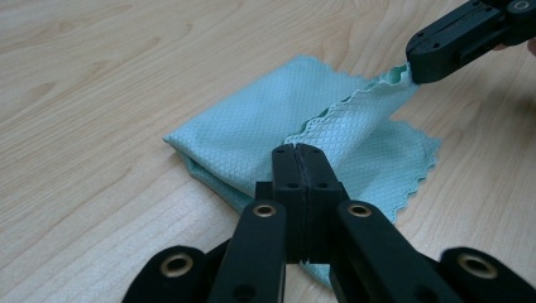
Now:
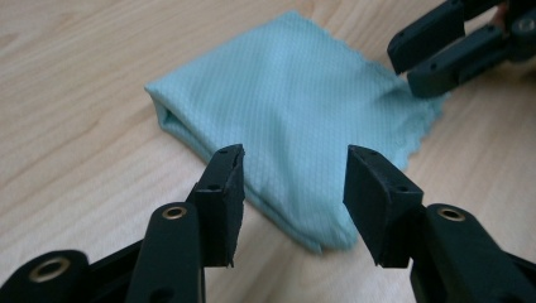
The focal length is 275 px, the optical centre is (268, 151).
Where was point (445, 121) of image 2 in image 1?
[450, 166]
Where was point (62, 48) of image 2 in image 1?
[95, 96]
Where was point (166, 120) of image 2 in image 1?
[194, 167]
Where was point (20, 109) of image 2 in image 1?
[59, 156]
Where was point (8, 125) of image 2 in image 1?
[49, 172]
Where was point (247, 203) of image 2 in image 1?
hidden
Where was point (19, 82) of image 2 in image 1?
[58, 130]
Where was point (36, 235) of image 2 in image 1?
[77, 281]
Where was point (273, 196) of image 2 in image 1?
hidden
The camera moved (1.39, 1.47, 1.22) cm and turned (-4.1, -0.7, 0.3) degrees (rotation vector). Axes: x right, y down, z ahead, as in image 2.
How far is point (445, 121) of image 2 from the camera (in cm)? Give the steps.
In image 1: (450, 166)
Lens distortion: small
With the camera's turn undone = (450, 166) rotated by (4.1, 0.7, -0.3) degrees = (455, 145)
Parallax in y = 145 − 121 = 24 px
Pixels from centre = 145 − 151 = -6 px
Depth = (focal length × move down − pixels from centre × move ahead) ÷ parallax = (275 × 1.47 − (-6) × 1.22) ÷ 24 = (404.25 − (-7.32)) ÷ 24 = 411.57 ÷ 24 = 17.1 cm
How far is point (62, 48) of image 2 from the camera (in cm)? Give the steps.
In image 1: (95, 96)
Lens distortion: small
With the camera's turn undone = (95, 96) rotated by (4.1, 0.7, -0.3) degrees = (96, 77)
Parallax in x = 96 − 62 = 34 px
Pixels from centre = 96 − 268 = -172 px
Depth = (focal length × move right − pixels from centre × move ahead) ÷ parallax = (275 × 1.39 − (-172) × 1.22) ÷ 34 = (382.25 − (-209.84)) ÷ 34 = 592.09 ÷ 34 = 17.4 cm
